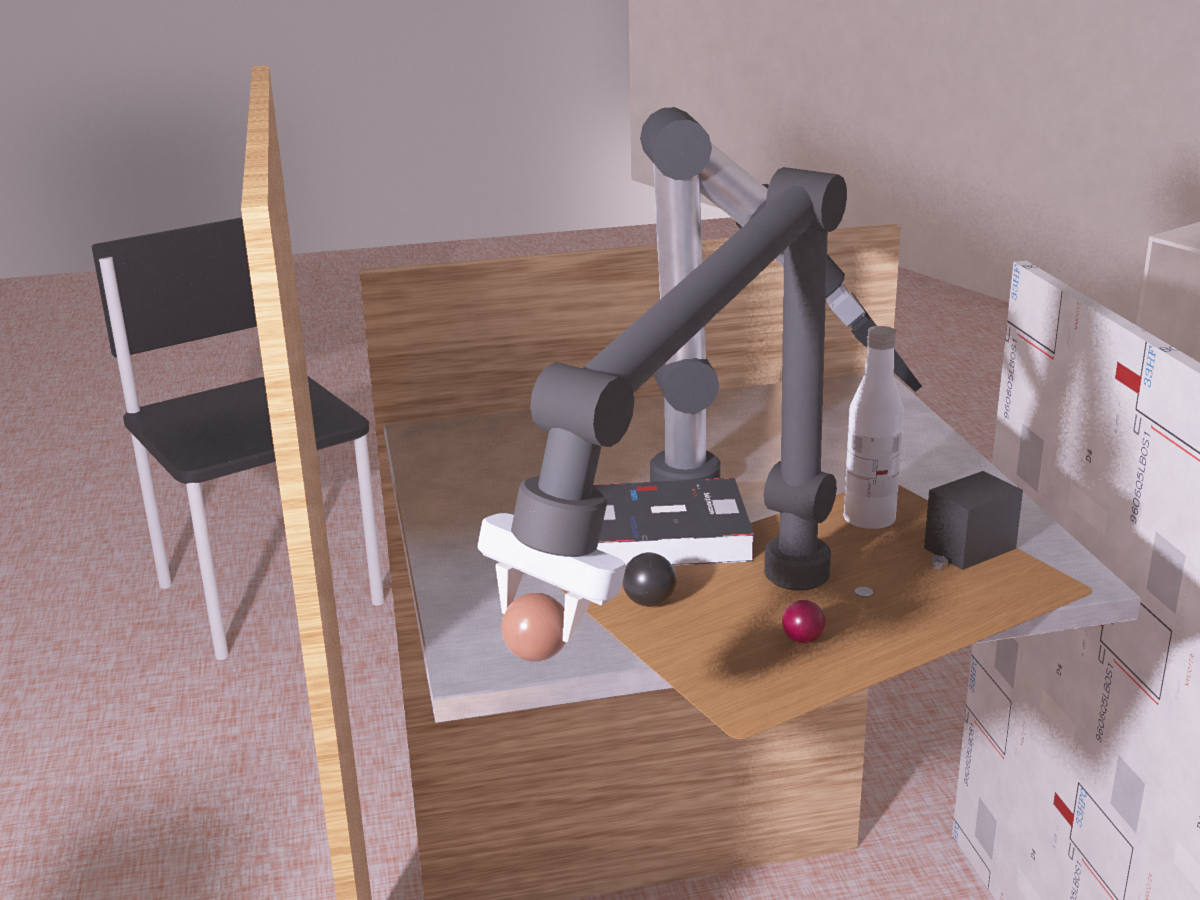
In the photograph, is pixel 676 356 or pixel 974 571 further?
pixel 676 356

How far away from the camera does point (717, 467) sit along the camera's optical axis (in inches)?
65.54

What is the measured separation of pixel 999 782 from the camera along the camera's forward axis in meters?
2.239

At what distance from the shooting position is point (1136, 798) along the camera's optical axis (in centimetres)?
183.7

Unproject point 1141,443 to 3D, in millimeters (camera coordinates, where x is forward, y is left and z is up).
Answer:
(1733, -683, 8)

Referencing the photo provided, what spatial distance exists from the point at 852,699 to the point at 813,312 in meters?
1.116

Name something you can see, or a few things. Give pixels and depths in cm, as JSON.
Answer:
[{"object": "ball", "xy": [534, 627], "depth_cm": 106.2}, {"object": "book", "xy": [677, 521], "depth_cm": 153.8}]

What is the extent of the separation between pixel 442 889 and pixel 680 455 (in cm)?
100.9

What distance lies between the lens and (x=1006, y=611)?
55.66 inches

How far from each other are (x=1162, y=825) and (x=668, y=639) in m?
0.828

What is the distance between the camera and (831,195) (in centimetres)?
127.9

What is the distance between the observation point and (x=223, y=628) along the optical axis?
2999 mm

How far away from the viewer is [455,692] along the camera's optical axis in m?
1.309

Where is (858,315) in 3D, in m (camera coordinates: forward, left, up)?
(1.598, -0.301, 0.156)

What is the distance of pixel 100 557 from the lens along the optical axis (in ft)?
11.323

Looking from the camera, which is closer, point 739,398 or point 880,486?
point 880,486

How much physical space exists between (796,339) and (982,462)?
0.497 meters

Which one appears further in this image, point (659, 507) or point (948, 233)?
point (948, 233)
